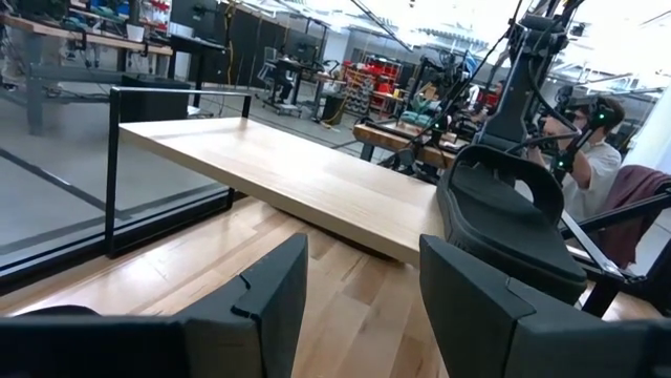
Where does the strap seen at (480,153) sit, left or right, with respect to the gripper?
I'm going with right.
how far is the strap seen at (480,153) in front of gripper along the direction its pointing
Around 8.9 in to go.
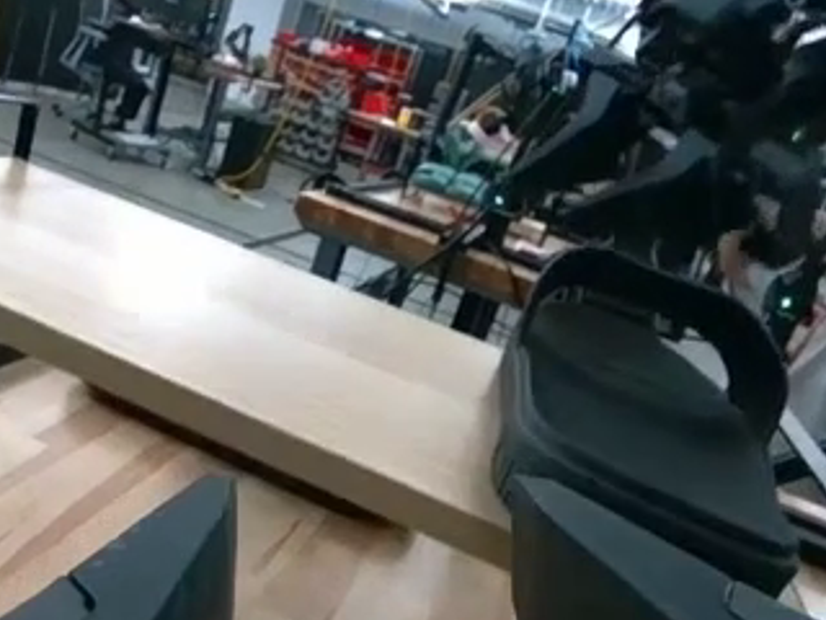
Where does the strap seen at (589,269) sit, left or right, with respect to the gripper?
I'm going with right.
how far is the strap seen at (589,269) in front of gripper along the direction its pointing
Around 9.0 in to go.
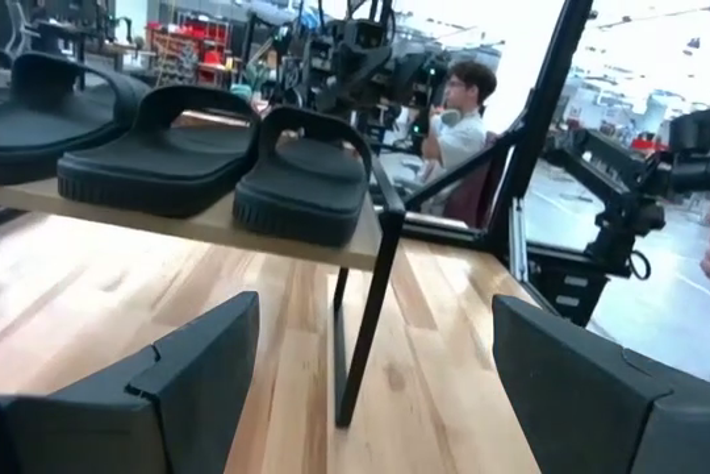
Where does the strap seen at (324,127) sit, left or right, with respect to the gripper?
I'm going with left.
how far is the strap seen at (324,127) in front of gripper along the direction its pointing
Around 11.1 in to go.
